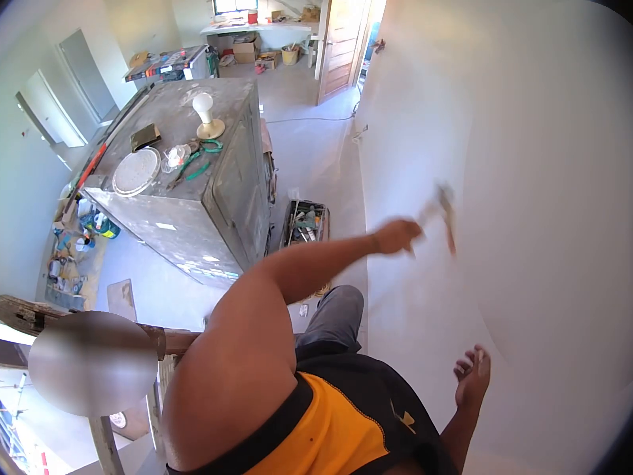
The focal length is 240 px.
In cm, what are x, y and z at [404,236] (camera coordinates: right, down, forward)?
(16.7, -0.3, 44.2)

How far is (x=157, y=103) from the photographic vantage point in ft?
2.616

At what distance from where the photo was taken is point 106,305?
2.065m

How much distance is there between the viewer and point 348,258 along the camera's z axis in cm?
38.8

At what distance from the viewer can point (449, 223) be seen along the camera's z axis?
42.7cm

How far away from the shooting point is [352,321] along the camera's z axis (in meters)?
0.634

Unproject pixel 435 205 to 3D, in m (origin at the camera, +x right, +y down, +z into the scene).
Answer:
(0.229, -0.060, 0.427)

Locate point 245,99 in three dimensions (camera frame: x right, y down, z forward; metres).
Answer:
(-0.282, -0.568, 0.855)

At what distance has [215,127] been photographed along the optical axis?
2.411ft

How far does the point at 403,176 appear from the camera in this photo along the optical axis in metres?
1.869

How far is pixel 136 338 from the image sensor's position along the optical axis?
0.457 feet

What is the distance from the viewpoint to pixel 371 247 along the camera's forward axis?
0.408 m
